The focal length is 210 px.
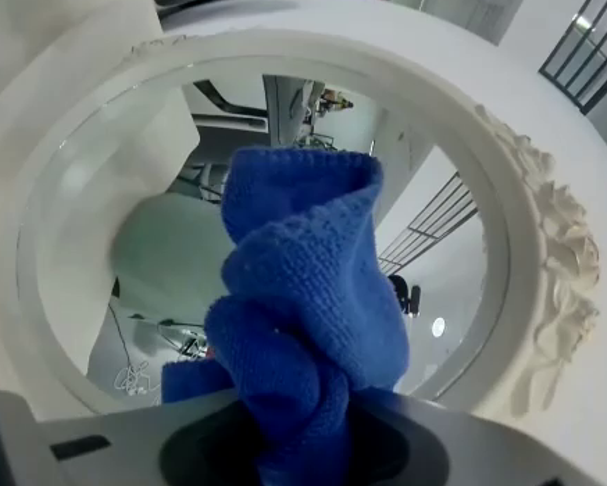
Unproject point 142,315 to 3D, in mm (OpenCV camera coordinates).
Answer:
(-562, 232, 595)

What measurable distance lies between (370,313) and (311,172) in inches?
2.60

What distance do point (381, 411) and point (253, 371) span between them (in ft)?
0.168

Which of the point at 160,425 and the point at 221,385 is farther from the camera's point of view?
the point at 221,385

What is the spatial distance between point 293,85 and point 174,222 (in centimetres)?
73.6

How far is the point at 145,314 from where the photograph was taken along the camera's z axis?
23.22 inches

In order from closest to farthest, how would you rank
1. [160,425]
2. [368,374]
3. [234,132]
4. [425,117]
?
[160,425], [368,374], [425,117], [234,132]

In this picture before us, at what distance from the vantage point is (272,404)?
0.063 m

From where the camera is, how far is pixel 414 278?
4567 millimetres

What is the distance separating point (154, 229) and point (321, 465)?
2.338 feet

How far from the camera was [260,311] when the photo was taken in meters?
0.077

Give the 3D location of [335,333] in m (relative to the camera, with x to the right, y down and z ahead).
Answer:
(0.012, 0.034, 0.073)

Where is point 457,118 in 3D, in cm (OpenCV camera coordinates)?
(17.0, -14.7, 19.4)

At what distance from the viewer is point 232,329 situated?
0.073 meters

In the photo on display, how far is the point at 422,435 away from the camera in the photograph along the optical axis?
0.142 ft

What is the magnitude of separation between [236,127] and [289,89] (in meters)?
0.281

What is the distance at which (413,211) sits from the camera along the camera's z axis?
324.2 cm

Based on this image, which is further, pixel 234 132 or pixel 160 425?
pixel 234 132

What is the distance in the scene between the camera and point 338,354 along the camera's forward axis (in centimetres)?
7.3

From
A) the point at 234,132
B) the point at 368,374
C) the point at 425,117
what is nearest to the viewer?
the point at 368,374

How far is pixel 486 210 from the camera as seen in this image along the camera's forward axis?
17.2 cm

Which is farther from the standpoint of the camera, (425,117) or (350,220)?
(425,117)

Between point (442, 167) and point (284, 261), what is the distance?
10.250ft
